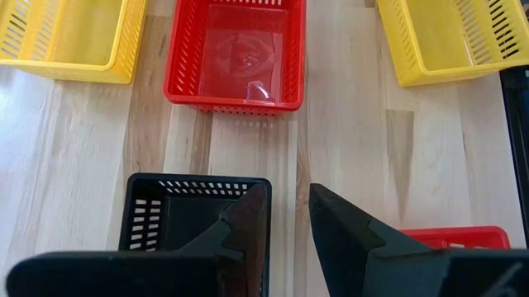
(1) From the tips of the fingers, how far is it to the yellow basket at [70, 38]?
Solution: 32.6 centimeters
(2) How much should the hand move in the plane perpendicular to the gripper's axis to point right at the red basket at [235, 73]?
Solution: 4.4 centimeters to the left; 3.6 centimeters up
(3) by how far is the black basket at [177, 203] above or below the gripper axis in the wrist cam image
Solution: 8.2 centimeters down
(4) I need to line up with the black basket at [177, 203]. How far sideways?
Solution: 9.8 centimeters to the left
